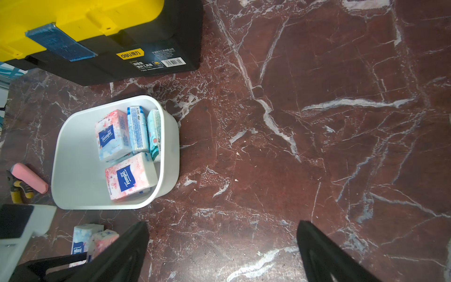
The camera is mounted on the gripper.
Give the lateral move that would center the gripper on the white storage box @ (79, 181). Answer in centimetres. Round it.
Answer:
30 centimetres left
How far ahead of the fingertips, along the gripper's axis, is the white storage box (centimetres)? Round it.
Answer:
19 centimetres
